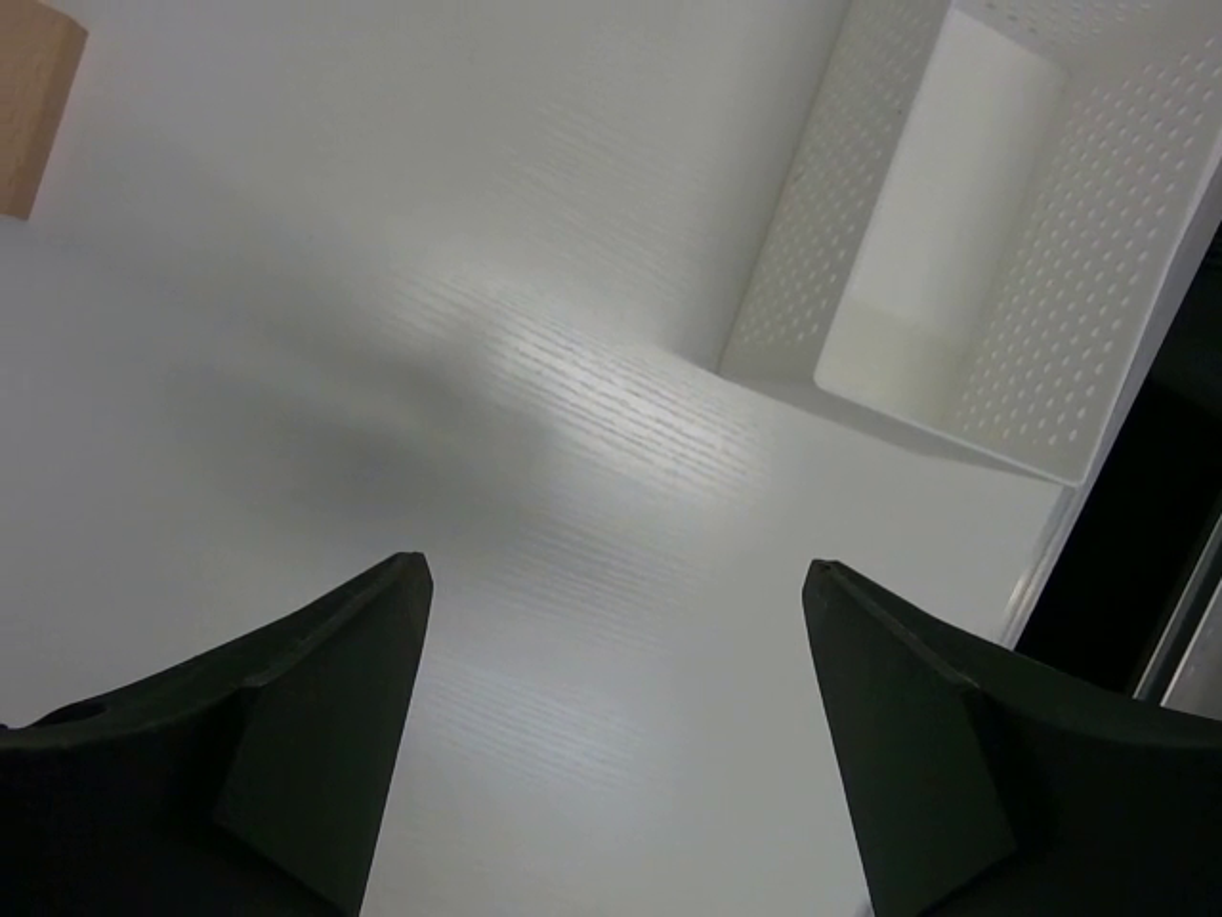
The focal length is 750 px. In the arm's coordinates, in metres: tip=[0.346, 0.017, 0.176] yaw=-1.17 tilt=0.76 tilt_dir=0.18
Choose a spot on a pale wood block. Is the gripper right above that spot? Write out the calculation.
Pale wood block: at (31, 106)
Spot straight below the gripper: (529, 469)
Gap right in the picture ≈ -0.176 m
Gap up in the picture ≈ 0.138 m
Picture right, in the arm's axes = (cos(yaw), sin(yaw)) = (cos(-1.17), sin(-1.17)) = (0.390, -0.921)
Picture up, in the arm's axes = (-sin(yaw), cos(yaw)) = (0.921, 0.390)
Move = gap right × picture right + gap up × picture up = -0.176 × (0.390, -0.921) + 0.138 × (0.921, 0.390) = (0.058, 0.216) m
Goal = tip + move = (0.346, 0.017) + (0.058, 0.216) = (0.404, 0.233) m
Length of the move = √(0.058² + 0.216²) = 0.224 m
Lined up (within 0.02 m)? 0.224 ≥ 0.02, so no
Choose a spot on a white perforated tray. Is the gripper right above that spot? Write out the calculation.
White perforated tray: at (1007, 161)
Spot straight below the gripper: (529, 469)
Gap right in the picture ≈ 0.231 m
Gap up in the picture ≈ 0.142 m
Picture right, in the arm's axes = (cos(yaw), sin(yaw)) = (cos(-1.17), sin(-1.17)) = (0.390, -0.921)
Picture up, in the arm's axes = (-sin(yaw), cos(yaw)) = (0.921, 0.390)
Move = gap right × picture right + gap up × picture up = 0.231 × (0.390, -0.921) + 0.142 × (0.921, 0.390) = (0.221, -0.157) m
Goal = tip + move = (0.346, 0.017) + (0.221, -0.157) = (0.567, -0.140) m
Length of the move = √(0.221² + (-0.157)²) = 0.271 m
Lined up (within 0.02 m)? 0.271 ≥ 0.02, so no
